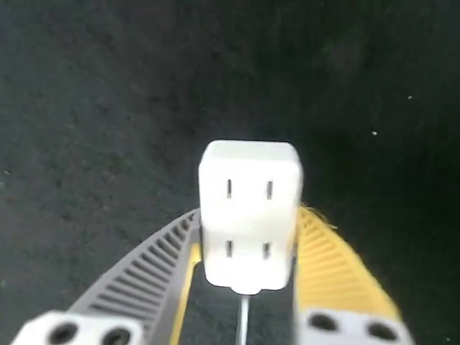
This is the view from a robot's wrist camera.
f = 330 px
I'm about to grab the white rectangular plastic outlet block located at (251, 180). How wide is it?
a) 0.111 m b) 0.032 m c) 0.059 m d) 0.208 m
b
How much distance separates the camera from the white rectangular plastic outlet block located at (251, 180)?
a) 0.186 m b) 0.104 m
b
